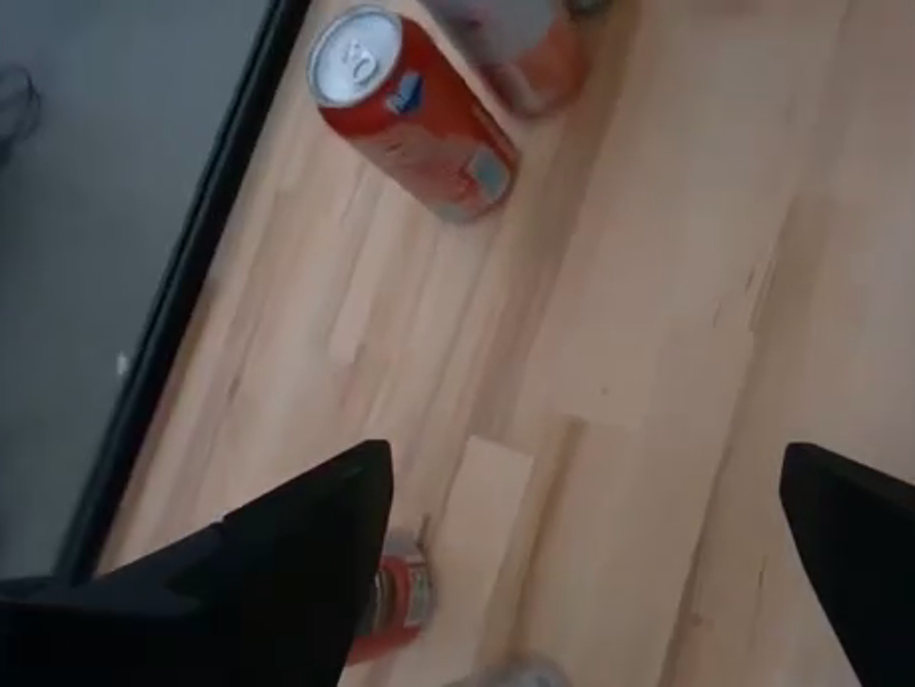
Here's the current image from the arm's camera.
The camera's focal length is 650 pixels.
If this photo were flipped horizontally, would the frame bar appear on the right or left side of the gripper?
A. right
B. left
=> A
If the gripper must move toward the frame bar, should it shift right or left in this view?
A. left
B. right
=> A
